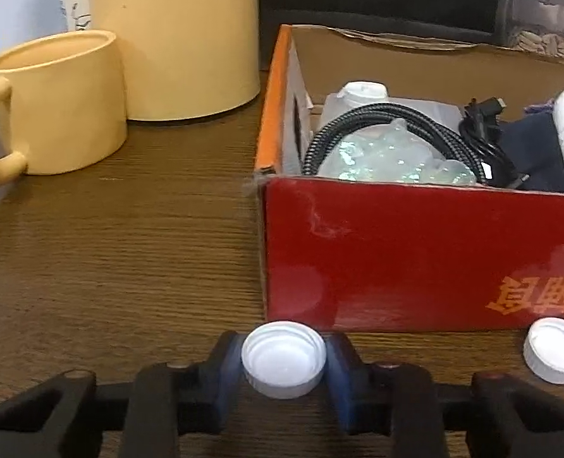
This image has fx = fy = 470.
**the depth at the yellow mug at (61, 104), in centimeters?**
About 26.1 cm.

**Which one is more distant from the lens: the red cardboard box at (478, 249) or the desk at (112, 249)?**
The desk is further away.

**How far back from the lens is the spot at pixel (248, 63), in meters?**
Around 0.362 m.

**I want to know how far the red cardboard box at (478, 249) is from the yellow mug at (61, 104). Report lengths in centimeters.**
They're about 24.6 cm apart.

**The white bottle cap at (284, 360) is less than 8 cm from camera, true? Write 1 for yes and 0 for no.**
0

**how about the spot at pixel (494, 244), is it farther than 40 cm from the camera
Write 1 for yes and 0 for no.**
0

